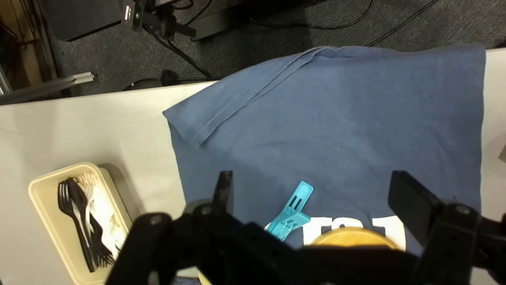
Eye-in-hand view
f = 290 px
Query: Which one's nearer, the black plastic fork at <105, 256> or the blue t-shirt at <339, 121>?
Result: The blue t-shirt.
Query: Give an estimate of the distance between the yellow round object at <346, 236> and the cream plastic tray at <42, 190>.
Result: 0.522 m.
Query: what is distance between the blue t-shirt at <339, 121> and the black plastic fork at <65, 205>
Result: 0.499 m.
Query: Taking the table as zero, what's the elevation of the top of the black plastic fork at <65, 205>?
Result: 0.022 m.
